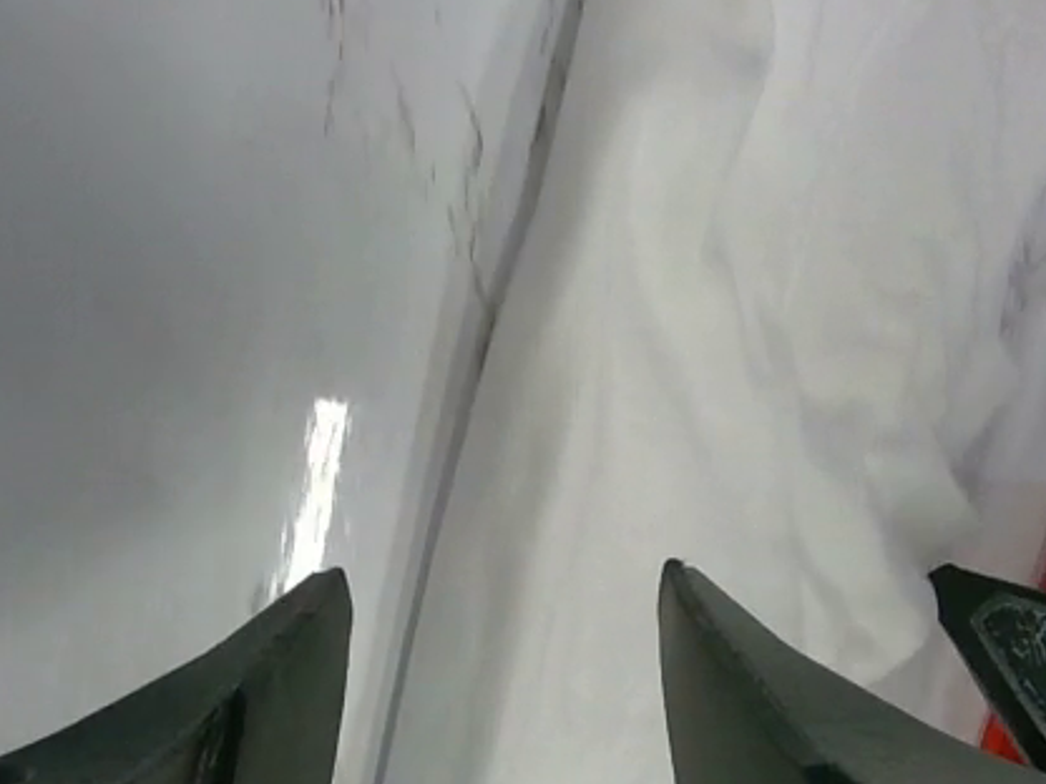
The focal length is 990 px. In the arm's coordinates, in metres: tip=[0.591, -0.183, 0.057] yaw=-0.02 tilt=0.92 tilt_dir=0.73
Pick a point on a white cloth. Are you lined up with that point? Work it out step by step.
White cloth: pixel (838, 59)
Going straight down, the gripper lands at: (337, 519)
Error right in the picture ≈ 0.152 m
Error up in the picture ≈ 0.086 m
Picture right, in the arm's axes = (cos(yaw), sin(yaw)) = (cos(-0.02), sin(-0.02)) = (1.000, -0.020)
Picture up, in the arm's axes = (-sin(yaw), cos(yaw)) = (0.020, 1.000)
Move = error right × picture right + error up × picture up = 0.152 × (1.000, -0.020) + 0.086 × (0.020, 1.000) = (0.154, 0.083) m
Goal = tip + move = (0.591, -0.183) + (0.154, 0.083) = (0.745, -0.100) m
Distance to move = √(0.154² + 0.083²) = 0.175 m
Lined up (within 0.02 m)? 0.175 ≥ 0.02, so no
